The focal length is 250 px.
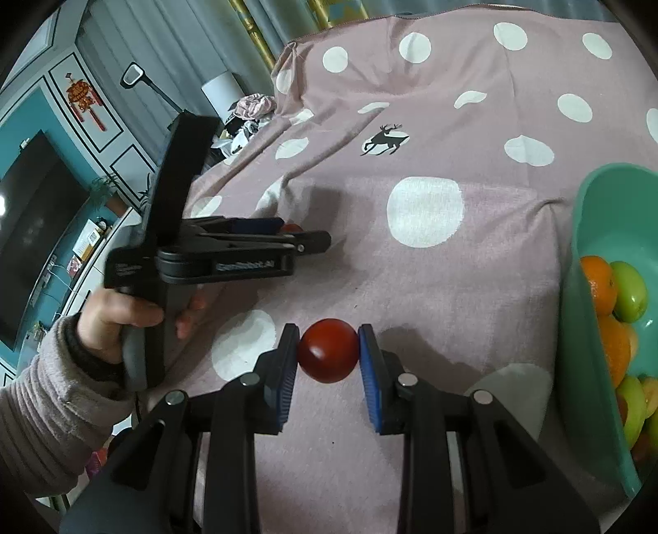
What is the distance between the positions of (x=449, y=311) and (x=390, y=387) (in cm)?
8.8

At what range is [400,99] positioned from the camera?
0.41m

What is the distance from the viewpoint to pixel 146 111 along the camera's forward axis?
128.9cm

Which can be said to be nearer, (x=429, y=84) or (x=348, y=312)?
(x=348, y=312)

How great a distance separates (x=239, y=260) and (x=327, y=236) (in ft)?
0.30

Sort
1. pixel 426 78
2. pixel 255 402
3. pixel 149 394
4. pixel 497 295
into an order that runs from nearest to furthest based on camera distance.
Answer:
pixel 255 402
pixel 497 295
pixel 149 394
pixel 426 78

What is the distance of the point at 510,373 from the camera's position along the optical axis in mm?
94

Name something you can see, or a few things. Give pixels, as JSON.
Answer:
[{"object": "tomato", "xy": [291, 227]}, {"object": "green bowl", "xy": [584, 329]}]

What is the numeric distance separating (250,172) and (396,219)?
32.4 cm

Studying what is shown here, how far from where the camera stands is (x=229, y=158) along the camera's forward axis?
1.614 ft

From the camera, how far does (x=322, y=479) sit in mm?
110

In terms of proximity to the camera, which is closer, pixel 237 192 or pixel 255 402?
pixel 255 402

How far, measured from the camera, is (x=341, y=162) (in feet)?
1.02

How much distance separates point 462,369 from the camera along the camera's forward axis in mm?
117

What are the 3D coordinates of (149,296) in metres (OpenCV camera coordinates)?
(-0.109, 0.017, 0.123)

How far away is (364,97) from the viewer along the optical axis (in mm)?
457

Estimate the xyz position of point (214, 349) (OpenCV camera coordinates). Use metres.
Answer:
(-0.107, 0.075, 0.207)

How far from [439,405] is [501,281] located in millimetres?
104
